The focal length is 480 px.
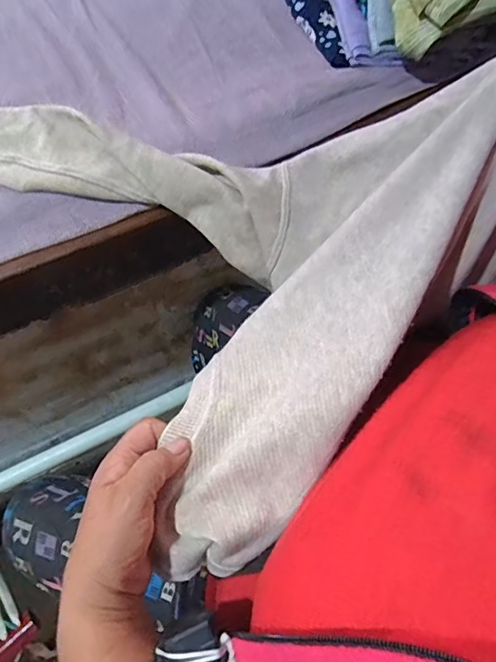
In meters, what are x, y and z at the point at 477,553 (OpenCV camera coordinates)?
(0.097, 0.094, 0.200)

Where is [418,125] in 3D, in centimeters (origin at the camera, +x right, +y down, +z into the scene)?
(13.2, -15.8, 37.9)

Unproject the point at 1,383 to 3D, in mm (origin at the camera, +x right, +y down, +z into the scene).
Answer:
(-343, 74, 653)

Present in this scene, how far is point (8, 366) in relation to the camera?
0.63 m

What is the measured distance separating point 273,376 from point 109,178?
244mm

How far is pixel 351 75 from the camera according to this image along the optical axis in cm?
53.9

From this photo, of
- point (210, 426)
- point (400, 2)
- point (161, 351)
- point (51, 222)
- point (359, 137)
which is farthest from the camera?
point (161, 351)

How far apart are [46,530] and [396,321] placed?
16.67 inches

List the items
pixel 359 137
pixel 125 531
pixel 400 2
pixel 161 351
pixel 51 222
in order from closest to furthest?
pixel 125 531 < pixel 359 137 < pixel 51 222 < pixel 400 2 < pixel 161 351

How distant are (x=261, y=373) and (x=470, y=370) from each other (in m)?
0.15

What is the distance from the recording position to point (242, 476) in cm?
32.8

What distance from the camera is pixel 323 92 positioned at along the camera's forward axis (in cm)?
53.0

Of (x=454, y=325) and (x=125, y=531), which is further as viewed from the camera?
(x=454, y=325)

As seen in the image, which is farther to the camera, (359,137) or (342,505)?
(359,137)

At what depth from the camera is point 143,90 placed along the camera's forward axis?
1.718 feet

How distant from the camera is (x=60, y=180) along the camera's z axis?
442mm

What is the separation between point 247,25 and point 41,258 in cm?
39.0

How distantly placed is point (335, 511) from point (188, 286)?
49.6 centimetres

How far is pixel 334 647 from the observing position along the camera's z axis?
0.19 meters

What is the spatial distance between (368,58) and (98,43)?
307mm

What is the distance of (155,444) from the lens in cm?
34.1

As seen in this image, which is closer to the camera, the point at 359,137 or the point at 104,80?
the point at 359,137

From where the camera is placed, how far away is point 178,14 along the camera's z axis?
0.61m
